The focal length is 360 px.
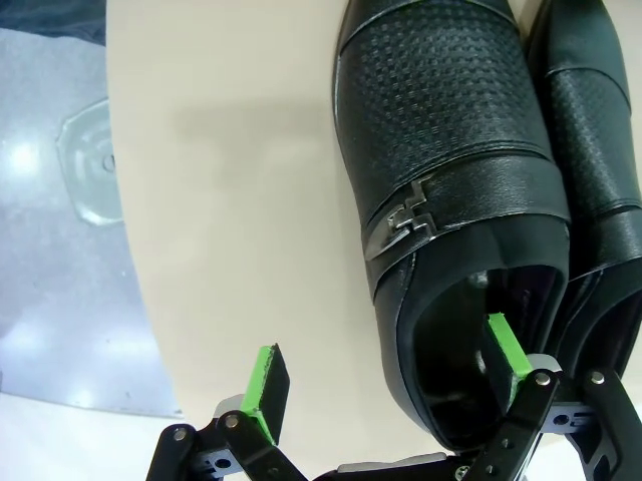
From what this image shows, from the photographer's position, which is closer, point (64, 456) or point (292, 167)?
point (292, 167)

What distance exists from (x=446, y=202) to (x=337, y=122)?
80 millimetres

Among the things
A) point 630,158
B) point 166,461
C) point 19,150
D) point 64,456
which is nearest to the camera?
point 166,461

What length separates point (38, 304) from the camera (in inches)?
46.84

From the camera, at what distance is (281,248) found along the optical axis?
205 mm

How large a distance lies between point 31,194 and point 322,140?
4.504 ft

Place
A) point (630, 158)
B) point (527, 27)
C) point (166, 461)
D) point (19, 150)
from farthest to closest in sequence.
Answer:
point (19, 150) > point (527, 27) > point (630, 158) > point (166, 461)

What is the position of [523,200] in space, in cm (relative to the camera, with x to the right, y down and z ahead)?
(6.6, -1.5, 10.8)

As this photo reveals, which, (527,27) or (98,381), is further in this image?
(98,381)

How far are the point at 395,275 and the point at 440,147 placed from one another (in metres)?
0.050

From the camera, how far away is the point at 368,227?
0.153 meters

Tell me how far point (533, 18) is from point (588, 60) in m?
0.044

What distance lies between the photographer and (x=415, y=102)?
130 mm

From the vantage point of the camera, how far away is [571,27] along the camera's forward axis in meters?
0.134

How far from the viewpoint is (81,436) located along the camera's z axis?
1480 mm

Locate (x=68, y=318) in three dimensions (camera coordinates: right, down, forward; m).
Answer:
(-1.039, 0.295, 1.217)

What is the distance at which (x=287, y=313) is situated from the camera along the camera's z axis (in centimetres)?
22.0

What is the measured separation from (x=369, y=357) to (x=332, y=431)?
78 mm

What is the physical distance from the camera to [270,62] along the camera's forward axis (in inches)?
6.68

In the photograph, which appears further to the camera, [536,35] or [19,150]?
[19,150]

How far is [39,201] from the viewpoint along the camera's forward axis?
1042 millimetres

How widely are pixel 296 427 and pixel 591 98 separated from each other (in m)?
0.288

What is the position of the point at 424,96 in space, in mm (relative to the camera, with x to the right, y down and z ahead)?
(39, -57, 128)
